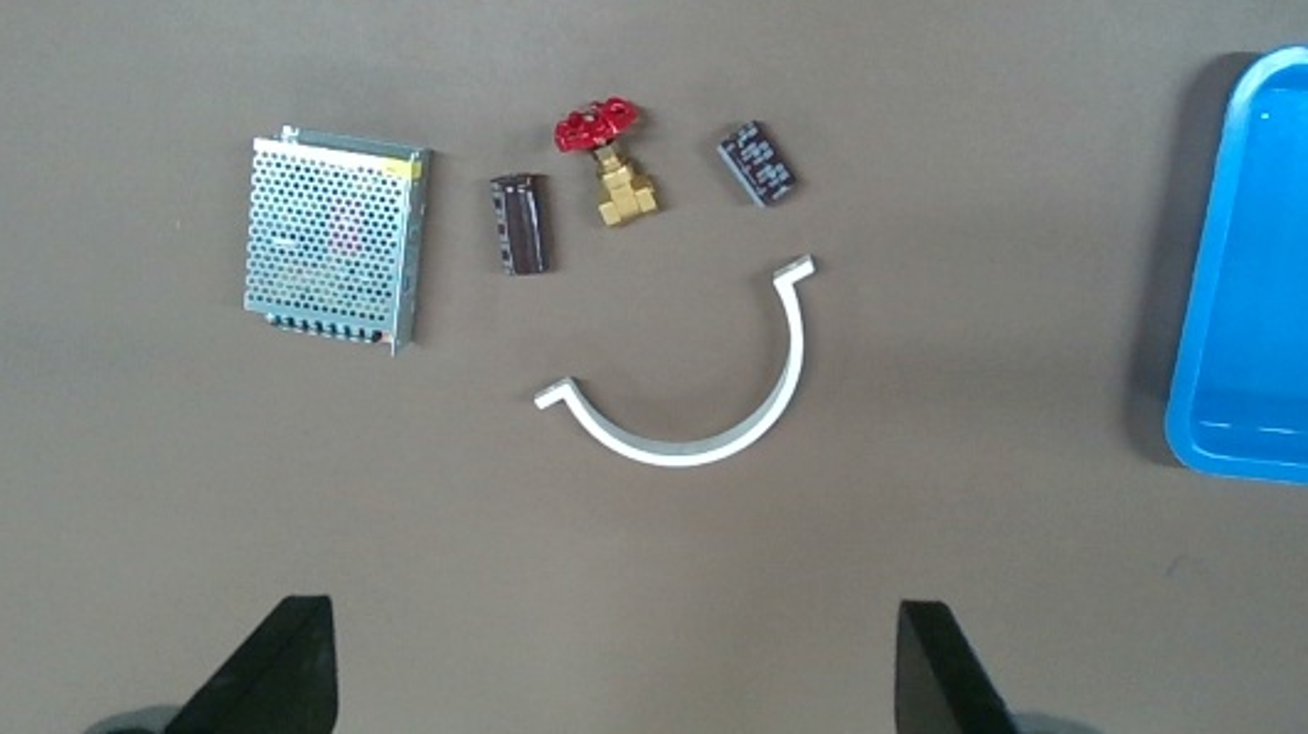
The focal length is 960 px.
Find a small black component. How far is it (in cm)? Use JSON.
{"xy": [759, 166], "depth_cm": 58.3}
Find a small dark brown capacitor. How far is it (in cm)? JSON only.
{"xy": [520, 220], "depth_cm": 59.8}
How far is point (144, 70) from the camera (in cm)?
61.4
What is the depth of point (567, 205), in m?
0.617
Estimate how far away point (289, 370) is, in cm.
65.0
